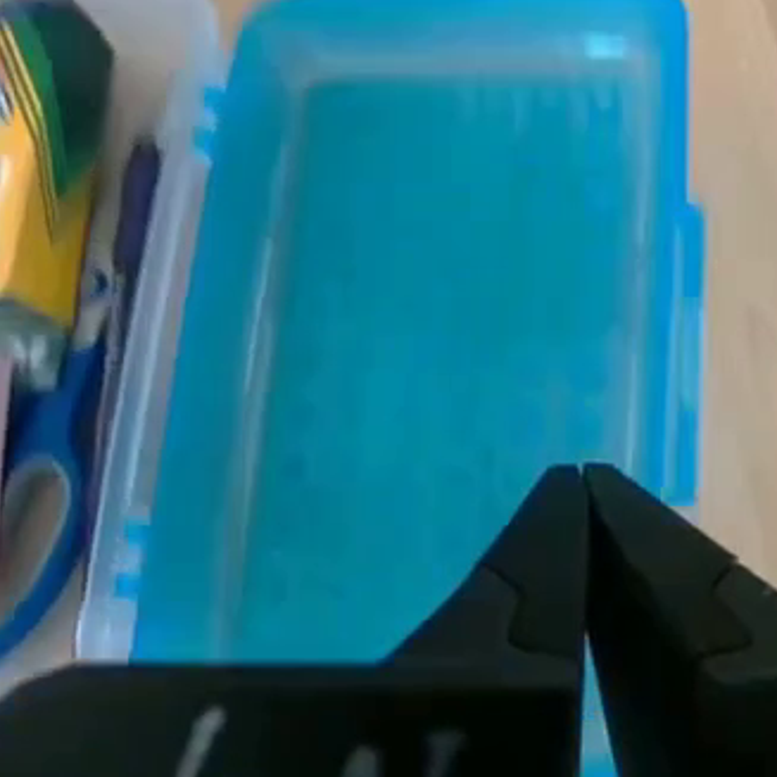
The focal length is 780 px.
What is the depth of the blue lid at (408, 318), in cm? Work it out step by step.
True size ≈ 15.2 cm
Endpoints: (184, 318), (699, 318)
Size in the image = 699 − 184 = 515 px
Depth = focal length × true size / size in the image = 780 × 15.2 / 515 = 23.0 cm
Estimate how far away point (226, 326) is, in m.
0.233
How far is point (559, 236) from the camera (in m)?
0.238
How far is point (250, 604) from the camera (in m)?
0.221
